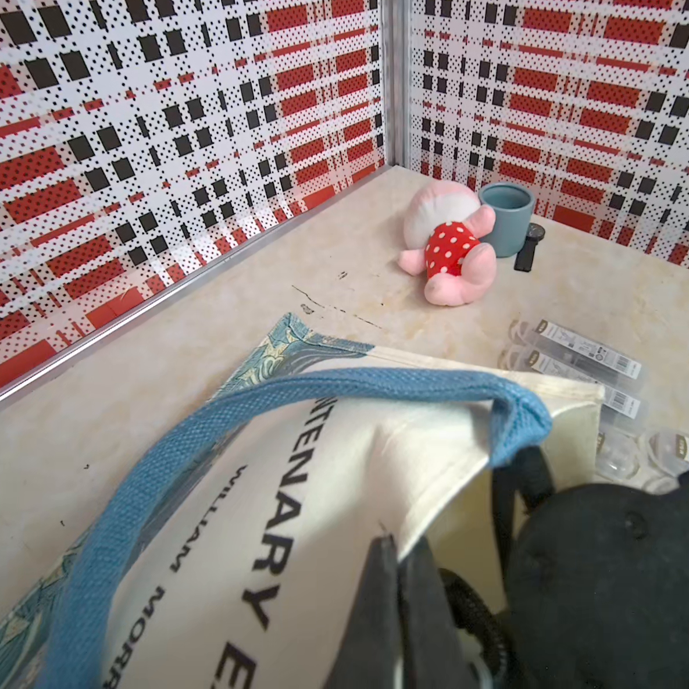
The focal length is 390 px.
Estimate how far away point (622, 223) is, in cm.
62.8
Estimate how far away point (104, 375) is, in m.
0.440
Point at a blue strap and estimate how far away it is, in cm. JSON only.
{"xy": [520, 421], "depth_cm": 11.1}
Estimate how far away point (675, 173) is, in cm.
54.7
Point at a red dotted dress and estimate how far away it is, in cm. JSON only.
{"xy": [450, 244], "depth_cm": 47.9}
